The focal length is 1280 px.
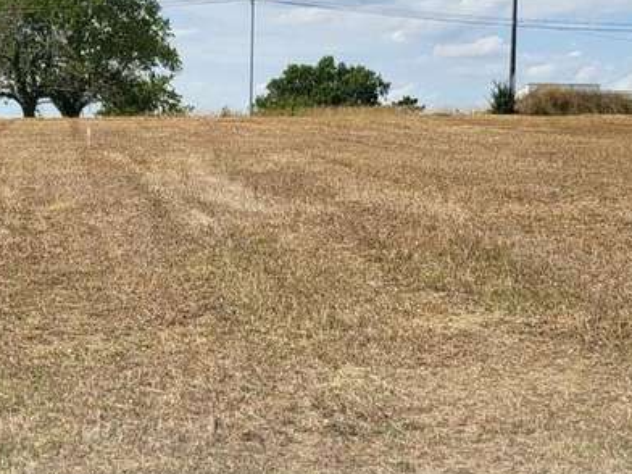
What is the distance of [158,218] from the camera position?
43.1ft

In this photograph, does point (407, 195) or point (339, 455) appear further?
point (407, 195)

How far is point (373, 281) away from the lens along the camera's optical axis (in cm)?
925

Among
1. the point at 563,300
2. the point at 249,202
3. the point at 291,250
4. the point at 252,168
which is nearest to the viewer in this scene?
the point at 563,300

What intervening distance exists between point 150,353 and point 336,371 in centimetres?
104

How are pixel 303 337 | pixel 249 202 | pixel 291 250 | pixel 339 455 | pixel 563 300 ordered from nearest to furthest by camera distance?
pixel 339 455 → pixel 303 337 → pixel 563 300 → pixel 291 250 → pixel 249 202

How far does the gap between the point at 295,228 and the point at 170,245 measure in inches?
66.3

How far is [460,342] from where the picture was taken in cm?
726

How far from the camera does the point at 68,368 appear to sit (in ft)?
21.1

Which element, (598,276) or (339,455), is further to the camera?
(598,276)

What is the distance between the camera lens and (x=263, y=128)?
1357 inches

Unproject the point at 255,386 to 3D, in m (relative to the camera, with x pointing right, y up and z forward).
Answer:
(-0.29, -0.71, 6.10)

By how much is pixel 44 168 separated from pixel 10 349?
516 inches

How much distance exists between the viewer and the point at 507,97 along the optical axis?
57.6m

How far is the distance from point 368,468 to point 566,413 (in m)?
1.28

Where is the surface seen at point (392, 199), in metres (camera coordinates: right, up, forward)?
(0.90, 0.44, 15.15)

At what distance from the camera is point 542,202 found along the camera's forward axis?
48.9 feet

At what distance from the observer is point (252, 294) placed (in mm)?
8578

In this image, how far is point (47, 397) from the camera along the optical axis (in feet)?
19.2

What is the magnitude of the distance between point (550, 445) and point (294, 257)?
5.25 metres

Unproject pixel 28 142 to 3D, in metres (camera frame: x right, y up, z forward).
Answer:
(-6.09, 1.99, 26.93)

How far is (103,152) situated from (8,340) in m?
17.1

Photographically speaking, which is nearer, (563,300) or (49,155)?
(563,300)
